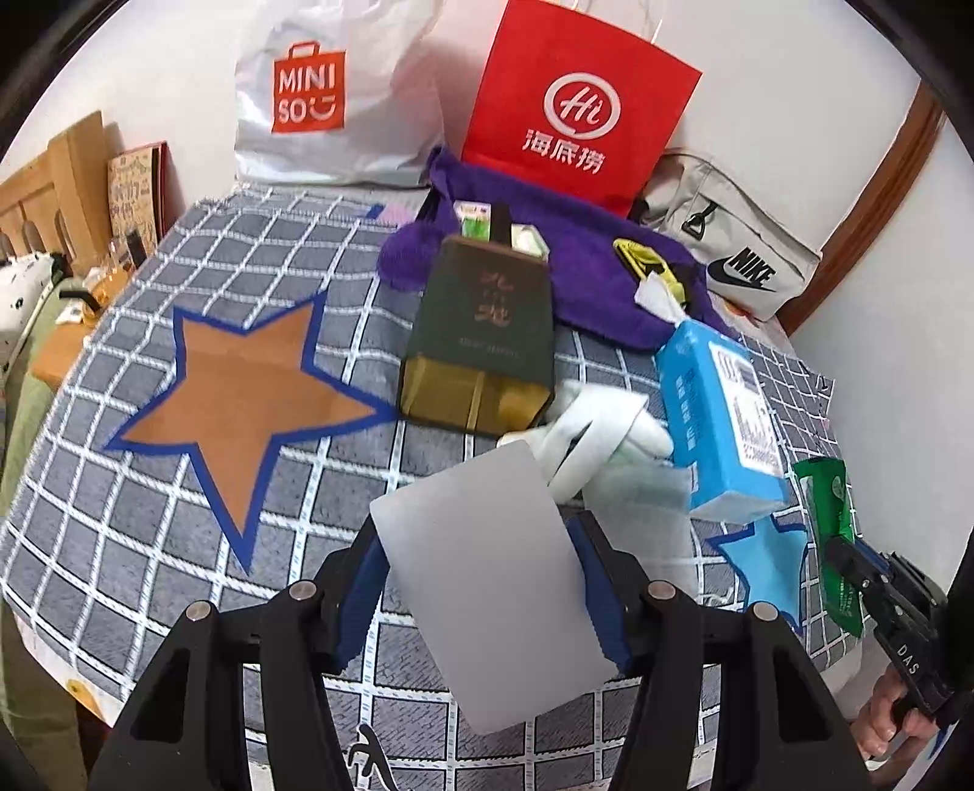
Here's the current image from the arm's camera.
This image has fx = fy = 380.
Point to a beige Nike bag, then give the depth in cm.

x=731, y=244, 38.8 centimeters

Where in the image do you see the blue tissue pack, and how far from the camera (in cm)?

x=719, y=414, 22.7 centimeters

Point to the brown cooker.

I don't see the brown cooker anywhere in the frame.

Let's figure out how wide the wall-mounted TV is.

I can't tell, because I don't see any wall-mounted TV.

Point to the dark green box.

x=487, y=341

